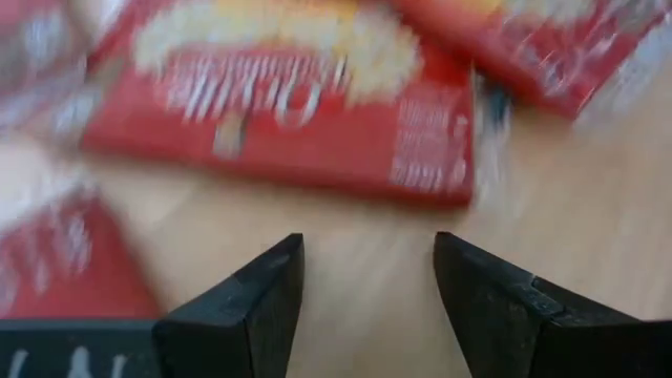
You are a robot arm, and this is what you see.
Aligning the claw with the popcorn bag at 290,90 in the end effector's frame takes 27 mm to the left and 48 mm up.
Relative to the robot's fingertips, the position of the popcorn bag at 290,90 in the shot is higher.
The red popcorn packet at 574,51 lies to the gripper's right.
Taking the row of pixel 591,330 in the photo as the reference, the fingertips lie above it.
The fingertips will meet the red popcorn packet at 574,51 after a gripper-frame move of 78 mm to the right, 62 mm up and 40 mm forward.
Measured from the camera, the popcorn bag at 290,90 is 119 mm away.
